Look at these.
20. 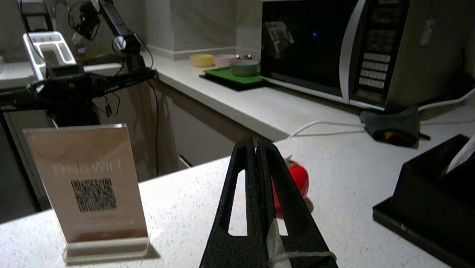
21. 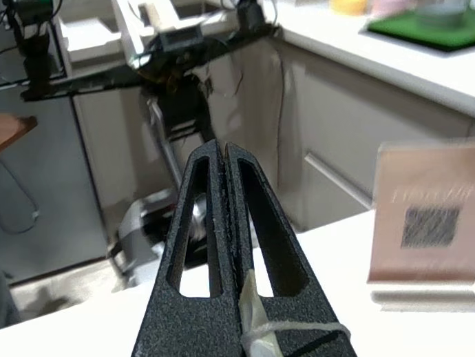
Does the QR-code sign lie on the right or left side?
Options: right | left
right
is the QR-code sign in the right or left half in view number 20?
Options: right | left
left
